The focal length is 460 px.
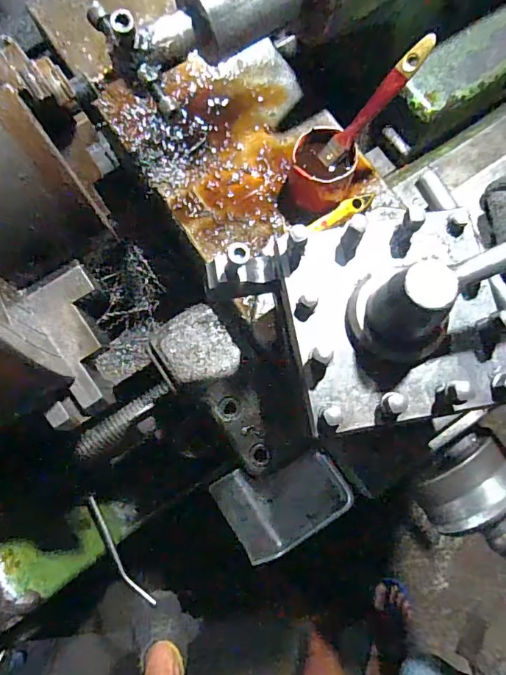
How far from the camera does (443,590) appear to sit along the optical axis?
123.1 cm

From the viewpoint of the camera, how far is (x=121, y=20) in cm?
34.6

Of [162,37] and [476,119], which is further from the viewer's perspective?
[476,119]

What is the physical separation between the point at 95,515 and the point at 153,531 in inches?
19.75

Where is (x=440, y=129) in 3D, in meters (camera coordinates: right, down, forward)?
(0.230, -0.256, 0.569)

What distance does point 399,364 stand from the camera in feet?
0.980

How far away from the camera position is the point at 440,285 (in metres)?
0.247

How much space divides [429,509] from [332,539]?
86.7 cm

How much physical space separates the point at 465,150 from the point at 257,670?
1.247 metres

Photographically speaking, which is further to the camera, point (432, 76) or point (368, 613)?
point (368, 613)

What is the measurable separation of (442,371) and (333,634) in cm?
113.6

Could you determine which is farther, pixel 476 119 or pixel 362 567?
pixel 362 567

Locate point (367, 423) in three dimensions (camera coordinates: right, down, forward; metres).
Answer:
(0.073, 0.055, 0.298)

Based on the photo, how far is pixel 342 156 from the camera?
0.452 meters

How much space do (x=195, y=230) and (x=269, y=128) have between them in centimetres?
14.8

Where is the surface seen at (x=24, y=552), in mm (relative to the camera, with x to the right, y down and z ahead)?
(-274, 258, 557)

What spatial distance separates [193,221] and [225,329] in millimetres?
123

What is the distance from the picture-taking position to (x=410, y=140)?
58.3 centimetres

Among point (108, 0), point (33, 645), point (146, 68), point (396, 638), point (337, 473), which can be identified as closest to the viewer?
point (146, 68)

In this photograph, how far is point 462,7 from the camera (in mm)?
536

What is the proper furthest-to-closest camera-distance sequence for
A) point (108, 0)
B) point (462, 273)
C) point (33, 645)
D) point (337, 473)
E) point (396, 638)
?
1. point (33, 645)
2. point (396, 638)
3. point (108, 0)
4. point (337, 473)
5. point (462, 273)

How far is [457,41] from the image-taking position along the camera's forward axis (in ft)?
1.811

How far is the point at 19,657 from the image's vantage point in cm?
131.3
